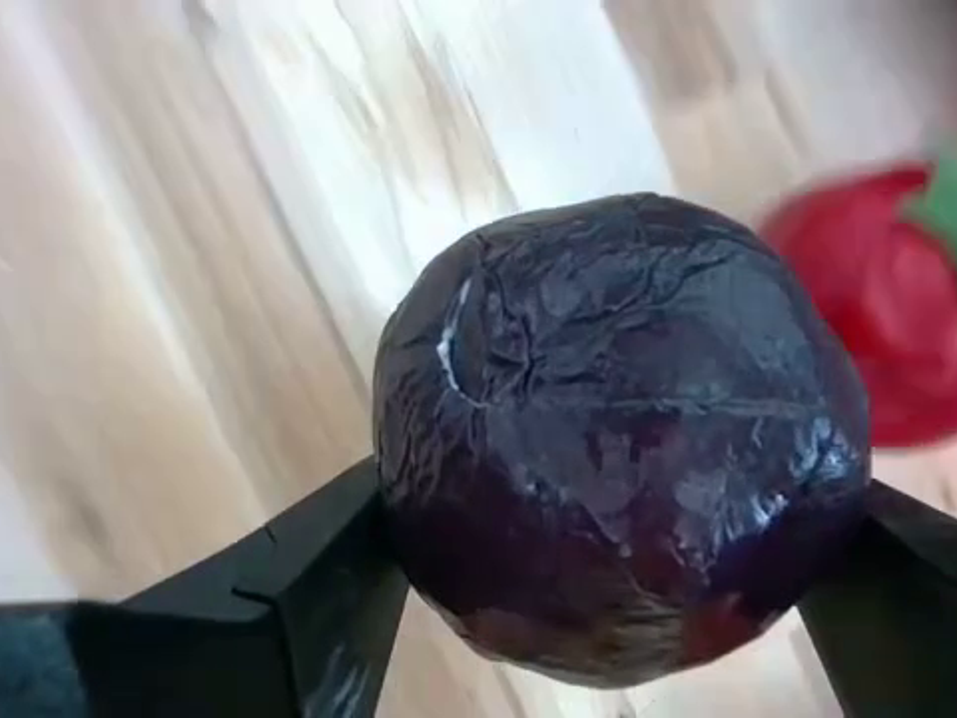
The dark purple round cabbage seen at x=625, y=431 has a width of 0.057 m.
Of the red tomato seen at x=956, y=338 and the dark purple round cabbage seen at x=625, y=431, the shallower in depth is the dark purple round cabbage.
